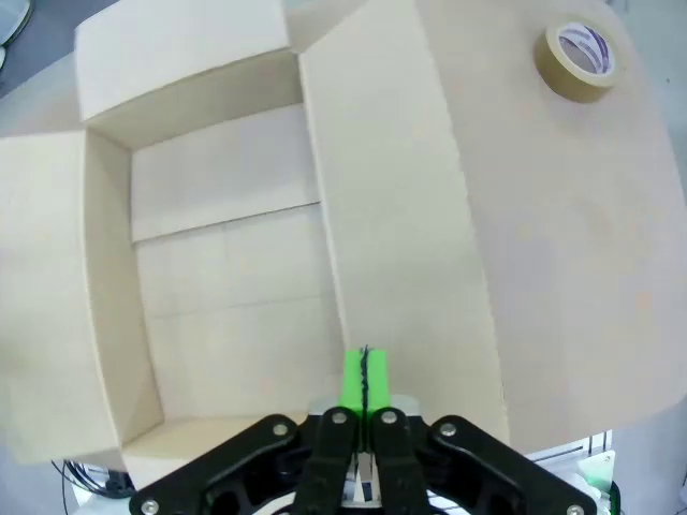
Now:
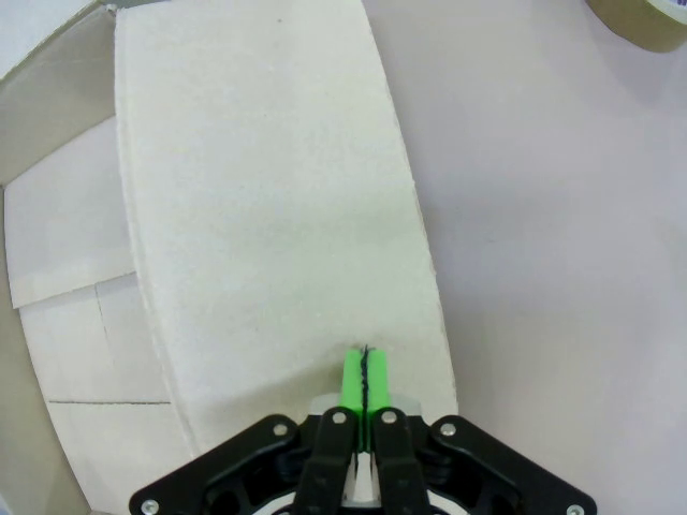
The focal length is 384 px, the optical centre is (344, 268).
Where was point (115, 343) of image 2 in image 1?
[234, 263]
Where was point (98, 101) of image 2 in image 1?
[246, 103]
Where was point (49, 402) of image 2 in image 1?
[153, 319]
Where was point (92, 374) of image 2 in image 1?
[206, 289]
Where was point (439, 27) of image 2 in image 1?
[454, 89]
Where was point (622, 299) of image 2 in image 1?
[556, 242]
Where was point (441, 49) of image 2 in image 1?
[454, 102]
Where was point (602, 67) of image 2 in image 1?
[545, 113]
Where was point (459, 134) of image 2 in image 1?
[462, 149]
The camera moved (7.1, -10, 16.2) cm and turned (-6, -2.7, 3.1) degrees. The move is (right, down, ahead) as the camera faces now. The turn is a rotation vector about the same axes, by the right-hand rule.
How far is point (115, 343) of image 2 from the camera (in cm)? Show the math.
Match in image 1: (234, 263)
Lens distortion: too large to triangulate
Estimated depth: about 25.1 cm
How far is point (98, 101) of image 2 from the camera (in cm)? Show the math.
Match in image 1: (246, 103)
Lens distortion: too large to triangulate
Estimated depth: about 21.2 cm
